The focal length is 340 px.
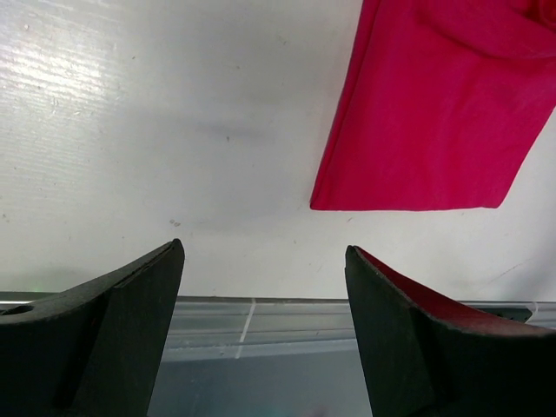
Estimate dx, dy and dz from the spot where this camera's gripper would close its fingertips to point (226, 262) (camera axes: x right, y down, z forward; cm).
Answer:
(-4.1, 3.1, 17.1)

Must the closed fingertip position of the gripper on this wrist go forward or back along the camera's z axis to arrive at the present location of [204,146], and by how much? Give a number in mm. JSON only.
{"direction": "forward", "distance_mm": 102}

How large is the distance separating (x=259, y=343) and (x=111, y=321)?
1.119 feet

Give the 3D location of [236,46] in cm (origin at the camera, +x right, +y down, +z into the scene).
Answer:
(-2.6, -10.7, 22.0)

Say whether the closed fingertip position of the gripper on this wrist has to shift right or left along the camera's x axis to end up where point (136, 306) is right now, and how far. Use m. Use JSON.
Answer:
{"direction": "left", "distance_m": 0.036}

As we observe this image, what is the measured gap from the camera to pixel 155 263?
117 mm

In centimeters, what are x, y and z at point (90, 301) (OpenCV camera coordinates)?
(-4.4, 2.2, 8.1)

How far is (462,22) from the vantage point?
24.5 cm

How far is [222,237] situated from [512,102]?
0.289m

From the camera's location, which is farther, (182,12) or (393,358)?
(182,12)

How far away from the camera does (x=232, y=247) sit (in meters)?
0.312

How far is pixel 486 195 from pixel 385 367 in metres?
0.328

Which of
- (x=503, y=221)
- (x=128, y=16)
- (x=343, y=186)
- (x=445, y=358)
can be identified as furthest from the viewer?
(x=503, y=221)

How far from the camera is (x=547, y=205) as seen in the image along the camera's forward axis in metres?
0.423

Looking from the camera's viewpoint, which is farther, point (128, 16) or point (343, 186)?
point (343, 186)

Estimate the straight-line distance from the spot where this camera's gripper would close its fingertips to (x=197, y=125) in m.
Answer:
0.131

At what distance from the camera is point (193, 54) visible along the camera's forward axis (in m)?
0.215

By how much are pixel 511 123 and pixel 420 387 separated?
0.333 m

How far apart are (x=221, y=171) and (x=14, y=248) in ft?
0.541

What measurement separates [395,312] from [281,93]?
0.195 metres

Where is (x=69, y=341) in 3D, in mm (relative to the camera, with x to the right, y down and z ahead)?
(-43, 27, 70)

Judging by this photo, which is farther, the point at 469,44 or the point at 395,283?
the point at 469,44

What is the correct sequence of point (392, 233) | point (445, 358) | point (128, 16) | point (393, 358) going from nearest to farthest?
point (445, 358), point (393, 358), point (128, 16), point (392, 233)

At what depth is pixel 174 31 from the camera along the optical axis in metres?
0.205

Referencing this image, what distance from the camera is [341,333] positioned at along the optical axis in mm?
442

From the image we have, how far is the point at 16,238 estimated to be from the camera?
0.812 feet

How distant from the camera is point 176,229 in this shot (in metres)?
0.284
